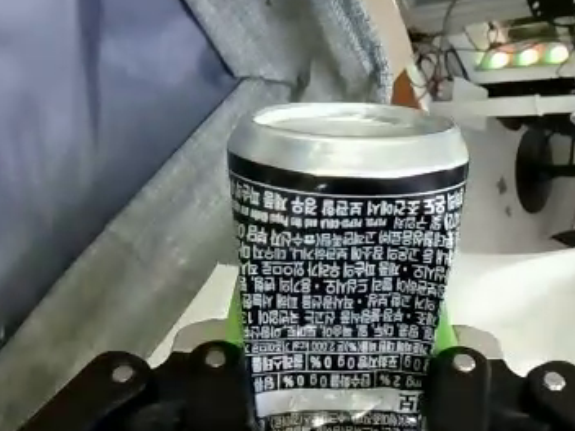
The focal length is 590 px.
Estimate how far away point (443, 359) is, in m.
0.108
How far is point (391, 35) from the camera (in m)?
0.439
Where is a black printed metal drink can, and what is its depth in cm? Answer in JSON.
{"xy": [347, 190], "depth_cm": 9.9}
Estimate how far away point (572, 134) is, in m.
2.034
